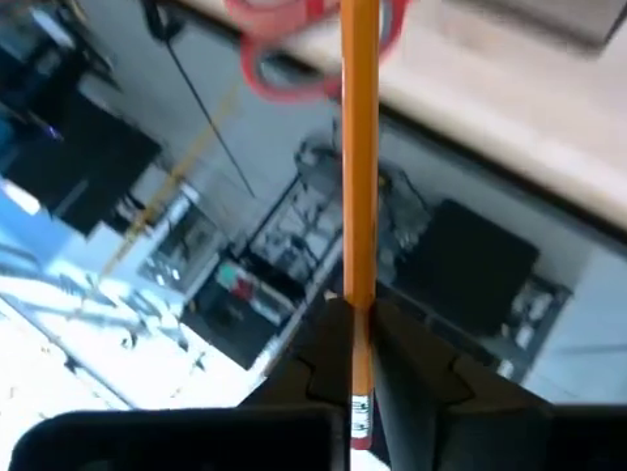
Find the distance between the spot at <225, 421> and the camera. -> 3.5 centimeters
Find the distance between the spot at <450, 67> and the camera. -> 34.0 centimeters
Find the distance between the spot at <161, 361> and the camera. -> 372.5 centimeters
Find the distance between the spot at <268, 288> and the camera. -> 269.2 centimeters
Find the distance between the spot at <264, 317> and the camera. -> 267.1 centimeters
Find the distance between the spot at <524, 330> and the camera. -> 256.2 centimeters
